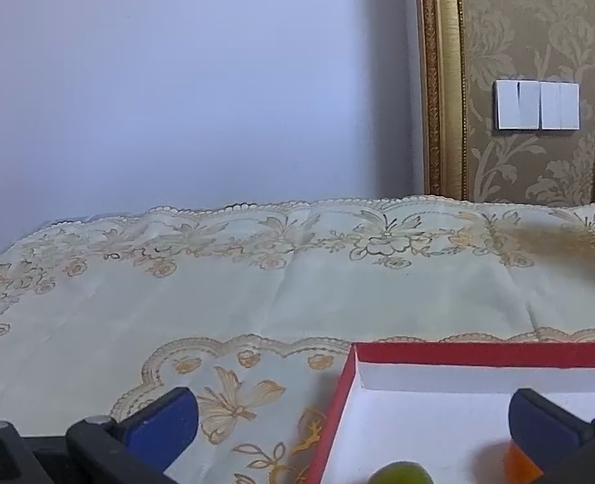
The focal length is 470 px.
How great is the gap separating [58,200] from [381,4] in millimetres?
769

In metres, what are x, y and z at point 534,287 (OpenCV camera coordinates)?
(0.206, 0.038, 0.373)

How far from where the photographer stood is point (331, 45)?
32.51 inches

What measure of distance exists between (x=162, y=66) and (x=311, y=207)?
470mm

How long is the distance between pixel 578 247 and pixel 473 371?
0.263m

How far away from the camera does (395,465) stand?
193 millimetres

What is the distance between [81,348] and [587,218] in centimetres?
56.9

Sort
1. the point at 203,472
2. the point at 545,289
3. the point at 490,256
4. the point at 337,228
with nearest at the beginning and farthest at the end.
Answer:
1. the point at 203,472
2. the point at 545,289
3. the point at 490,256
4. the point at 337,228

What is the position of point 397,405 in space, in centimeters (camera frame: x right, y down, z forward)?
(5.9, 9.9, 26.9)

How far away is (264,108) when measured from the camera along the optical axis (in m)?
0.872

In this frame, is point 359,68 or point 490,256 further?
point 359,68

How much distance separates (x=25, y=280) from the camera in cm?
52.0

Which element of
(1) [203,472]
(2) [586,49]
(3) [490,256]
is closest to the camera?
(1) [203,472]

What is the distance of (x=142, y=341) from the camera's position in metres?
0.373

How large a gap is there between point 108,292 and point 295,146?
53.0 cm

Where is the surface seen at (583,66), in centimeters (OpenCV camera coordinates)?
(52.3, -34.3, 72.5)

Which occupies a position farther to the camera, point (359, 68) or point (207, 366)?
point (359, 68)

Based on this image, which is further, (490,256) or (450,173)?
(450,173)

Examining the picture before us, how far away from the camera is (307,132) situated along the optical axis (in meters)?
0.889

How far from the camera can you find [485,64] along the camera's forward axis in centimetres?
74.1

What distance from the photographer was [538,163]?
80.1 cm

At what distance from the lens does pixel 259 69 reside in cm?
84.7

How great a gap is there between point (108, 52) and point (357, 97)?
502mm
